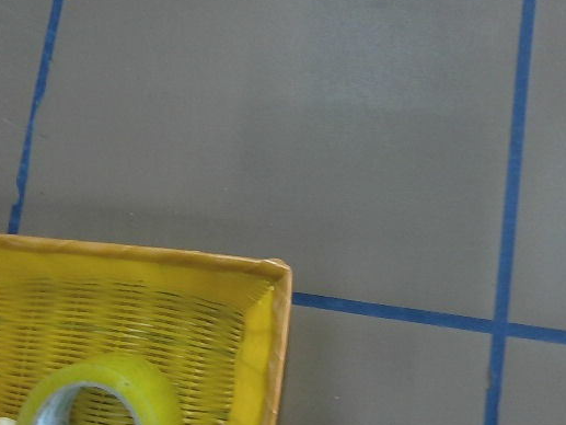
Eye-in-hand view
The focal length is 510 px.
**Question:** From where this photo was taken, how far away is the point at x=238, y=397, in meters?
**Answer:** 0.374 meters

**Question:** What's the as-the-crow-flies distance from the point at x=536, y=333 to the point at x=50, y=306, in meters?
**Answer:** 0.379 meters

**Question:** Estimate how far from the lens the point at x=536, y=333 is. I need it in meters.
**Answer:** 0.375 meters

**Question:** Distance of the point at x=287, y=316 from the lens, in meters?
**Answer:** 0.333 meters

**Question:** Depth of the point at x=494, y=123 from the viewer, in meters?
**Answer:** 0.402 meters

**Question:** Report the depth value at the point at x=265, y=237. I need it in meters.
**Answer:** 0.407 meters

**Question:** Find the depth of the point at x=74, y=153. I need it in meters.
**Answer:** 0.437 meters

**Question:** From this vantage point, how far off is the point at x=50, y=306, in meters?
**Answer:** 0.407 meters

